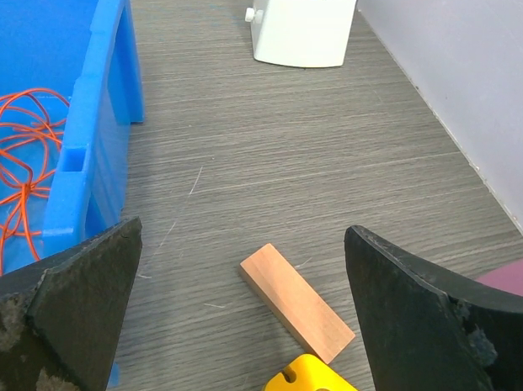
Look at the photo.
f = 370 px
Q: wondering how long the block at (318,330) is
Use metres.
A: 0.074 metres
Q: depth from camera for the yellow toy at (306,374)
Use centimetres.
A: 18.9 centimetres
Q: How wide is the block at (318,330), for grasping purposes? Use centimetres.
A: 2.7 centimetres
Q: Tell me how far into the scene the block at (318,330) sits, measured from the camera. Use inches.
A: 8.1 inches
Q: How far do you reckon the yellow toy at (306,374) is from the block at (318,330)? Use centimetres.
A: 2.6 centimetres
